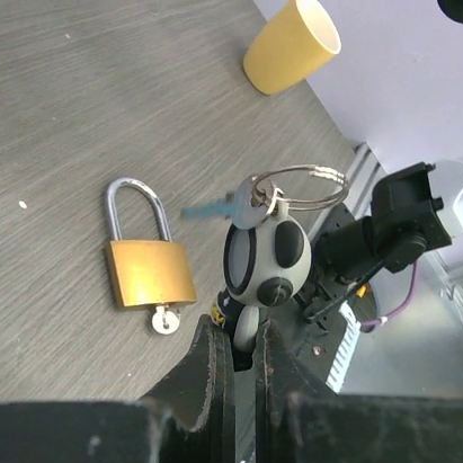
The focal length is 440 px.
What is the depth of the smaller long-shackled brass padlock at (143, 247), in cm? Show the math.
Actual span ≈ 13.0 cm
Edges: (125, 178), (166, 334)
Span in the image = √((166 - 125)² + (334 - 178)²) = 161 px
Depth = focal length · actual span / span in the image = 440 · 13.0 / 161 = 35.5 cm
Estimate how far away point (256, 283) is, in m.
0.12
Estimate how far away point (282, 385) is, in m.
0.09
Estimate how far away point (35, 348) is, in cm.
26.7
